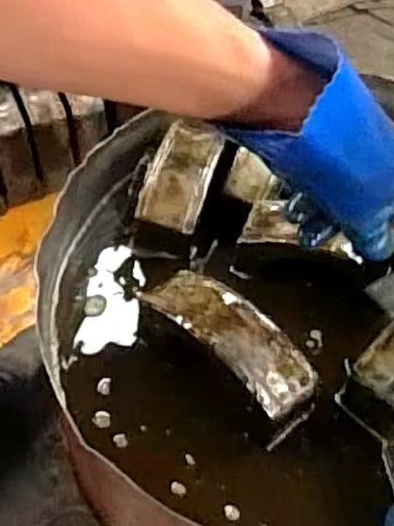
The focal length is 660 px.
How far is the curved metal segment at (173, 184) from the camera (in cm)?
67.4
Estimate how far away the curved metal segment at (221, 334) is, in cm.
54.4
